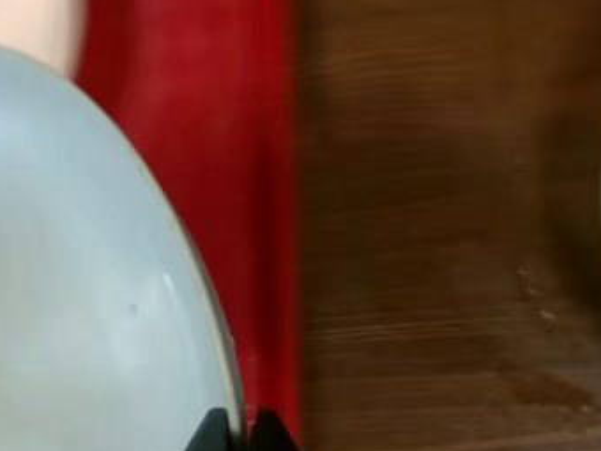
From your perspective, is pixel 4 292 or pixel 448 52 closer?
pixel 4 292

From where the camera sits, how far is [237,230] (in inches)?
9.03

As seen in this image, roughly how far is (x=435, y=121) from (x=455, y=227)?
0.136 feet

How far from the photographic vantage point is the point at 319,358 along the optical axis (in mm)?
229

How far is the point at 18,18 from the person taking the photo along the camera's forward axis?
230mm

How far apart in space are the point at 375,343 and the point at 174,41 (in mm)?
146

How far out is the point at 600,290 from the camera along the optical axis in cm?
22.5

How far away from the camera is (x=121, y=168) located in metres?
0.120

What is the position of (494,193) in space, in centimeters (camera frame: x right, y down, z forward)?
(7.3, -1.2, 22.7)

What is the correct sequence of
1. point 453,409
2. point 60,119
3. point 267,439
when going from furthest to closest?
1. point 453,409
2. point 60,119
3. point 267,439

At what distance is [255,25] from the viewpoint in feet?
0.750

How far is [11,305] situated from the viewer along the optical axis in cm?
12.2

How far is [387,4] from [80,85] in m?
0.130

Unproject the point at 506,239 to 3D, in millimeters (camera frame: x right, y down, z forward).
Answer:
(77, 5, 226)

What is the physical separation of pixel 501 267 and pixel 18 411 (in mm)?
175

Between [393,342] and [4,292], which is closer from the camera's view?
[4,292]

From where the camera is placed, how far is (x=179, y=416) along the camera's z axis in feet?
0.362

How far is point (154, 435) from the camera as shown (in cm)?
11.2

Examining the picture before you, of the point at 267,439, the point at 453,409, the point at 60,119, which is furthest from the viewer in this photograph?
the point at 453,409

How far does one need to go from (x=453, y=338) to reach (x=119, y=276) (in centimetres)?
15.0

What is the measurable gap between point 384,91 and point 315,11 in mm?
42

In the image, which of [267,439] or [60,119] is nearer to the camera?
[267,439]

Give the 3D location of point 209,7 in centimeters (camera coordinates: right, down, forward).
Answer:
(-3.7, -8.8, 23.0)
